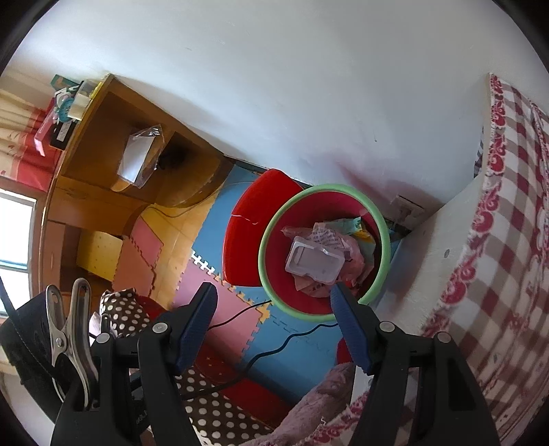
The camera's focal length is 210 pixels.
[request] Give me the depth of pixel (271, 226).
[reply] about 0.430 m
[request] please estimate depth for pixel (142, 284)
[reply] about 1.283 m
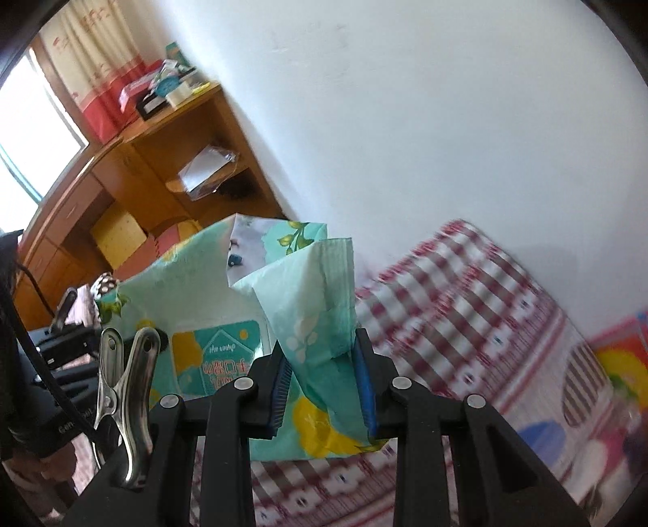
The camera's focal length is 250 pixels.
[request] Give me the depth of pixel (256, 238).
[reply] about 0.142 m
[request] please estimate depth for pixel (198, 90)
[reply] about 0.640 m
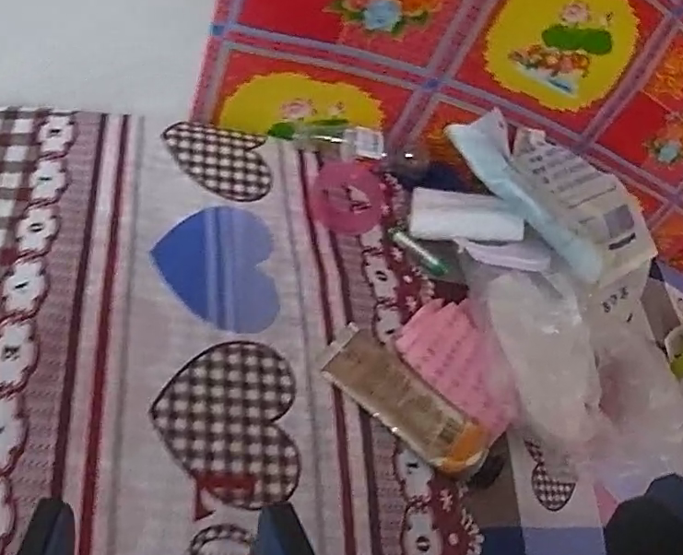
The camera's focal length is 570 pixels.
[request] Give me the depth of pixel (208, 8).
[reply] about 0.306 m
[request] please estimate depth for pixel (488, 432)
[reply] about 0.297 m
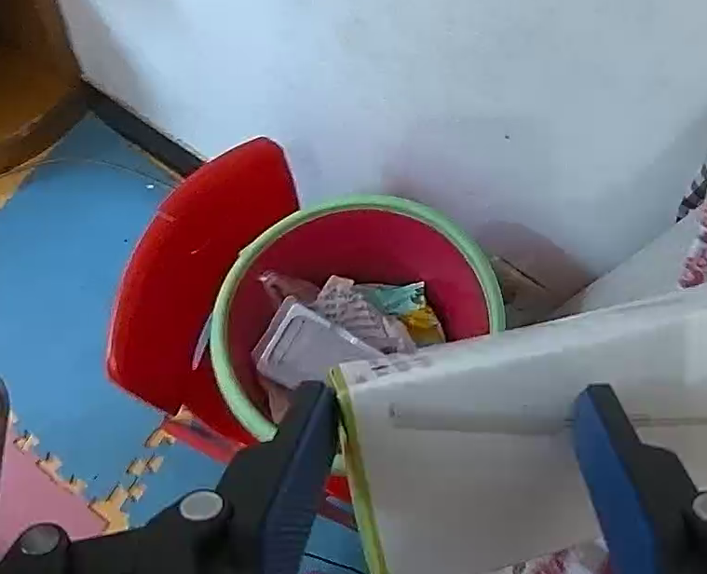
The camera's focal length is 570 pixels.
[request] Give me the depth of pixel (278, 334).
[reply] about 0.521 m
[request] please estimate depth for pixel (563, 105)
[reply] about 0.420 m
